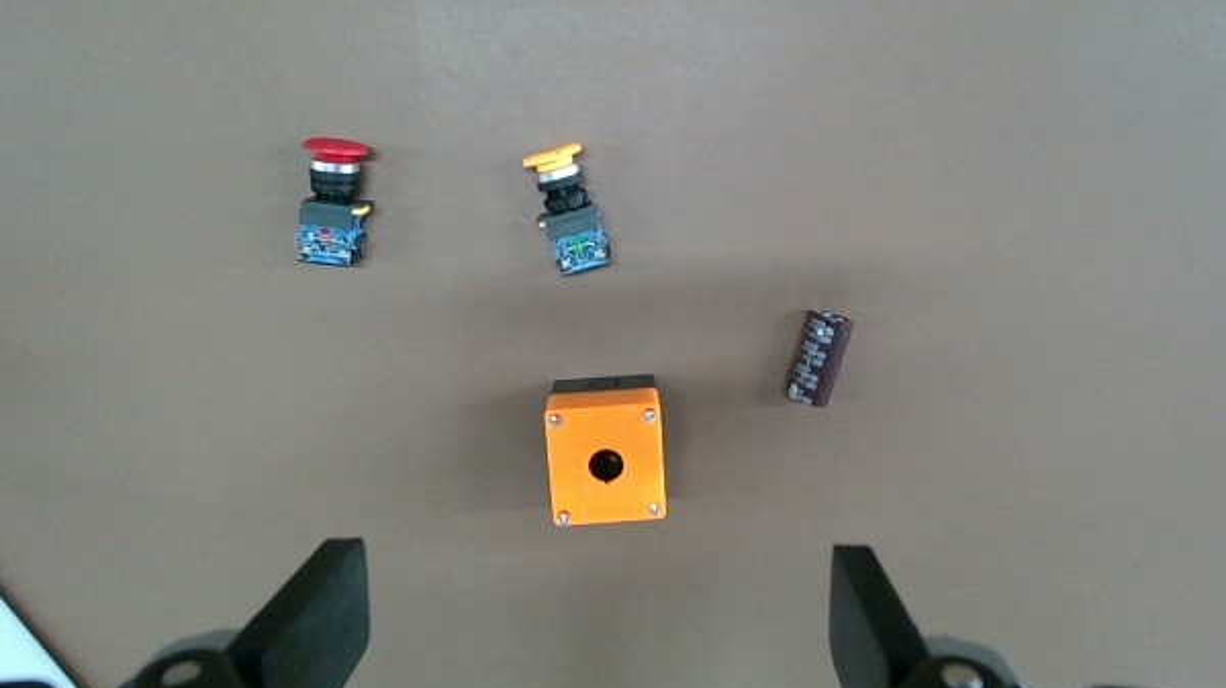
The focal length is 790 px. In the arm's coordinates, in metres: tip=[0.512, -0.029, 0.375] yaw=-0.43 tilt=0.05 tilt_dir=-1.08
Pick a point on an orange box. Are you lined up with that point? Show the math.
Orange box: pixel (601, 421)
Spot straight below the gripper: (614, 282)
Offset right in the picture ≈ -0.009 m
Offset up in the picture ≈ -0.079 m
Picture right, in the arm's axes = (cos(yaw), sin(yaw)) = (cos(-0.43), sin(-0.43)) = (0.909, -0.417)
Picture up, in the arm's axes = (-sin(yaw), cos(yaw)) = (0.417, 0.909)
Move = offset right × picture right + offset up × picture up = -0.009 × (0.909, -0.417) + (-0.079) × (0.417, 0.909) = (-0.041, -0.068) m
Goal = tip + move = (0.512, -0.029) + (-0.041, -0.068) = (0.471, -0.097) m
Length of the move = √((-0.041)² + (-0.068)²) = 0.079 m
Lined up (within 0.02 m)? 0.079 ≥ 0.02, so no
